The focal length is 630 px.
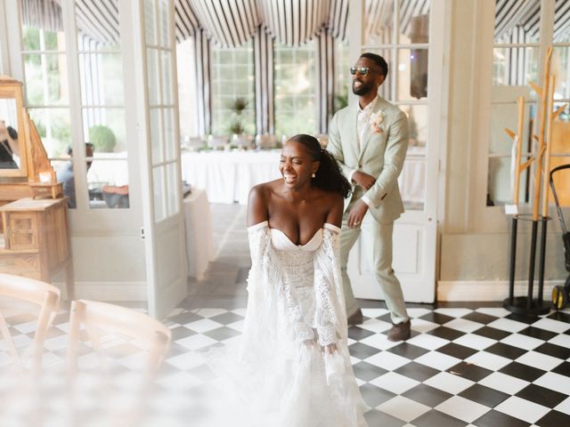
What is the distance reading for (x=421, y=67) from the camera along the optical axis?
465cm

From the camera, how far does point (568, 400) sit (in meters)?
3.31

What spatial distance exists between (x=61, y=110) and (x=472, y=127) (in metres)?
3.12

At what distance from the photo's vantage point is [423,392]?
3404mm

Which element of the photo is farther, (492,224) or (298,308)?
(492,224)

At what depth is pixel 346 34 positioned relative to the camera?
12.6 metres

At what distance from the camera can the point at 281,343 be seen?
2.74 m

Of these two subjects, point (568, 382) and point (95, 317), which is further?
point (568, 382)

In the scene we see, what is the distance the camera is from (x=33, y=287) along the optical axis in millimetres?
2289

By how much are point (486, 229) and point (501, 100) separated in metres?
1.00

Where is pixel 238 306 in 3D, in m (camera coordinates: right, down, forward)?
(-0.36, 0.72, 4.87)

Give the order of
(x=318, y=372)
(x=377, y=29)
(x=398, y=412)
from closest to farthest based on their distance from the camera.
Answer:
(x=318, y=372) < (x=398, y=412) < (x=377, y=29)

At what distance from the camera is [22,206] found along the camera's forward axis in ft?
14.2

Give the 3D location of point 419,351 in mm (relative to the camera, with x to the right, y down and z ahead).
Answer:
(843, 871, 3973)

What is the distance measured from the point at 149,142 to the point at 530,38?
2.93m

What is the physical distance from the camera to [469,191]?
4867 millimetres

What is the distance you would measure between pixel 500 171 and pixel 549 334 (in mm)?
1328

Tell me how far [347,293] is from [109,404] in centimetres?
261

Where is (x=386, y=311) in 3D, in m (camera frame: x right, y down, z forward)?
(0.76, 0.74, 4.73)

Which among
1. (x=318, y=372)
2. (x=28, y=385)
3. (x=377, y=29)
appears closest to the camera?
(x=28, y=385)

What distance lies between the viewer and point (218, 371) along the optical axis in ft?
9.78

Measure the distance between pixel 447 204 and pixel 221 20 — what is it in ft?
27.7

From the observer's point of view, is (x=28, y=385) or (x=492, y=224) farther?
(x=492, y=224)
